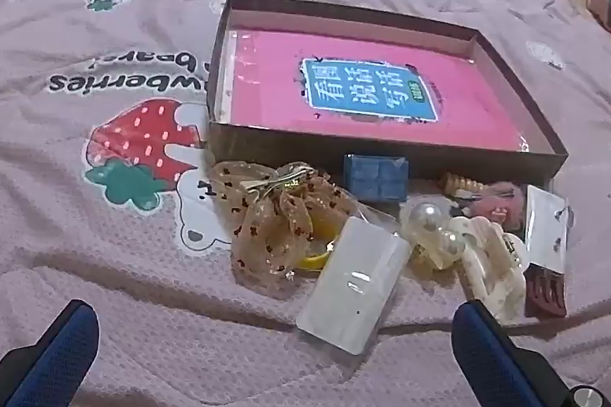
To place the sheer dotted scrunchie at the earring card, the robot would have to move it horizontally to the right in the image.
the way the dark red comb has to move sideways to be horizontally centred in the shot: left.
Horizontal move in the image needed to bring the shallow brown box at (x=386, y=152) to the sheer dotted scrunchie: left.
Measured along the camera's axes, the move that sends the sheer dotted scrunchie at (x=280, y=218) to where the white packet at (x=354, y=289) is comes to 1.6 inches right, 1.5 inches down and 0.6 inches back.
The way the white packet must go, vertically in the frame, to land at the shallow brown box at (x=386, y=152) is up.
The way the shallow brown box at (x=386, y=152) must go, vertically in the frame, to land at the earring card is down.
